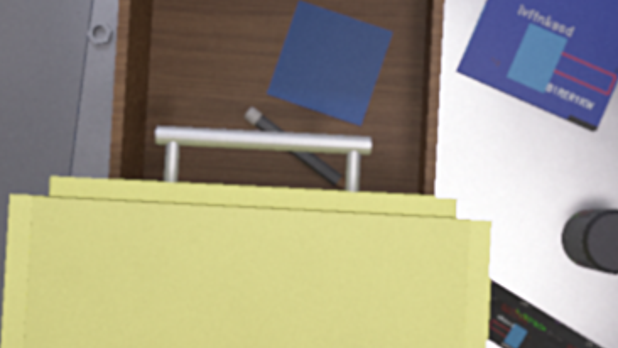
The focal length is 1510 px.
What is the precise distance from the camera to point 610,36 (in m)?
1.333

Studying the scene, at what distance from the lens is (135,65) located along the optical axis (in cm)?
110.7

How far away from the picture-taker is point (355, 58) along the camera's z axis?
1172 mm

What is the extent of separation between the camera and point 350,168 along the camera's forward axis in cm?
93.2

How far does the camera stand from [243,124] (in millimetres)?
1177

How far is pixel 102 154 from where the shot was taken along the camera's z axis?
53.56 inches

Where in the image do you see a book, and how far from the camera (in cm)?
[569,0], 133.4 cm
